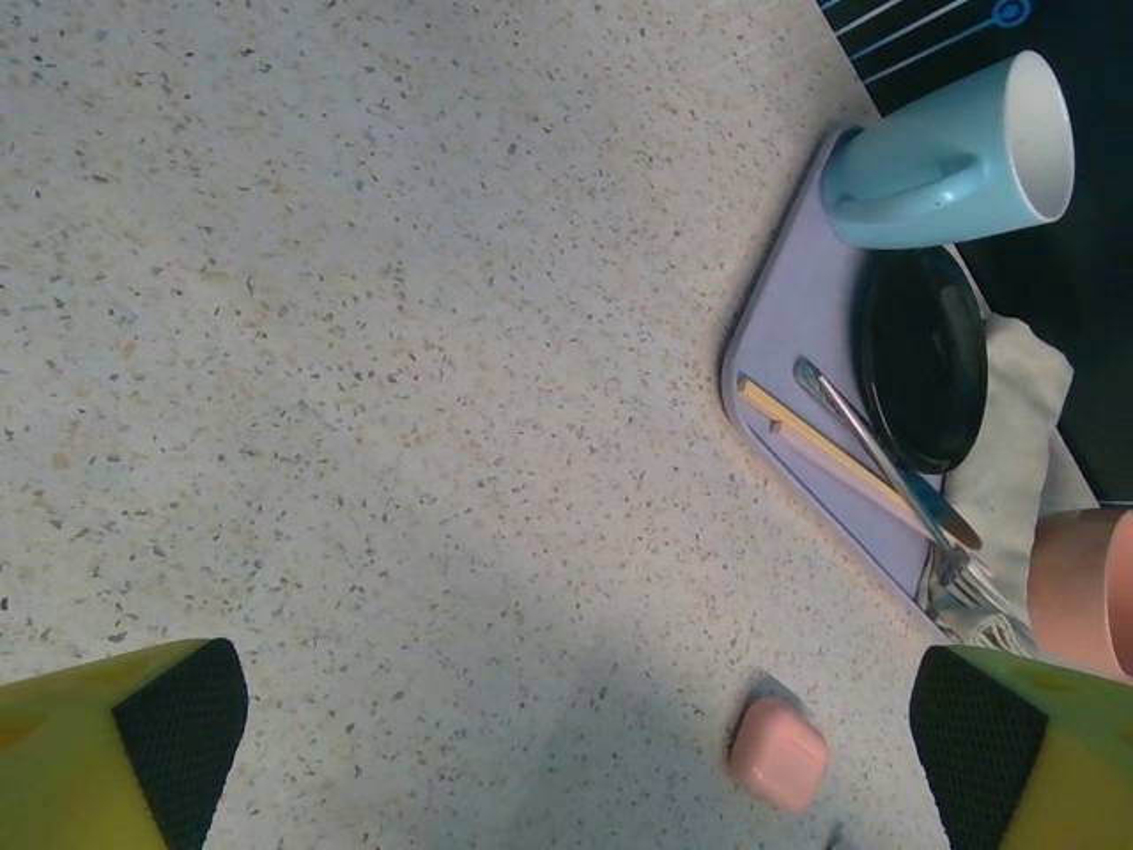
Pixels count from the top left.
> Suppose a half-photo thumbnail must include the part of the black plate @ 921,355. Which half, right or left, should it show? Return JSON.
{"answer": "right"}
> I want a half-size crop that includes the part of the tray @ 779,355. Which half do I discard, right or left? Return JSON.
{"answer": "left"}
